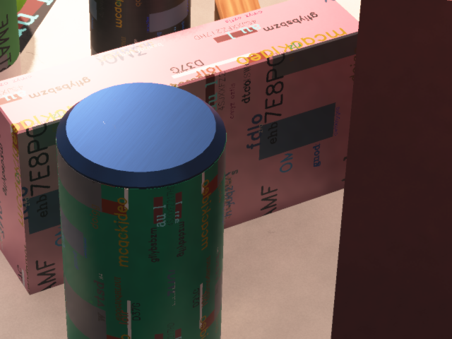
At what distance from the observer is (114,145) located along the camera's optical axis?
1.931ft

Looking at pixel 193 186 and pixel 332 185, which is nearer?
pixel 193 186

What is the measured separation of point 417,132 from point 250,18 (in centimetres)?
20.6

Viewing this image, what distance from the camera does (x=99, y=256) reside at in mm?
602

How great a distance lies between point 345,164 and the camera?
0.754 m

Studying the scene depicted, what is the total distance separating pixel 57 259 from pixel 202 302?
0.096 meters

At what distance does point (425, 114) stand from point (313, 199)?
0.797 ft

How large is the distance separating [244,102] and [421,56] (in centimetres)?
20.0

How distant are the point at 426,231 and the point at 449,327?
0.047 metres

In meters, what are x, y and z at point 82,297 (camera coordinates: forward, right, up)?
(0.623, -0.058, -0.052)

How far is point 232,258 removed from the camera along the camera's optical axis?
2.371ft

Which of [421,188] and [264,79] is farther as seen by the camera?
[264,79]

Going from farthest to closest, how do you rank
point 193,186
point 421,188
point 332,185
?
1. point 332,185
2. point 193,186
3. point 421,188

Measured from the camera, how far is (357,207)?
0.549 metres

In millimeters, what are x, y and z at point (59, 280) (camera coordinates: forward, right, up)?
(703, -75, -50)

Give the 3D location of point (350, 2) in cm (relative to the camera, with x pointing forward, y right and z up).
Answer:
(90.1, 7.2, 9.7)

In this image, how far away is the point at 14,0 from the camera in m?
0.802

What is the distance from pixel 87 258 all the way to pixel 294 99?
151 mm

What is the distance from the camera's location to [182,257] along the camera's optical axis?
603 mm

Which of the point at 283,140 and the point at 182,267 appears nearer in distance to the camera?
the point at 182,267

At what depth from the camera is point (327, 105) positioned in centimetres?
72.5

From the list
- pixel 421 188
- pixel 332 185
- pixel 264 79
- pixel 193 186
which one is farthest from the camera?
pixel 332 185

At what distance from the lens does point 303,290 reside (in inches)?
27.82
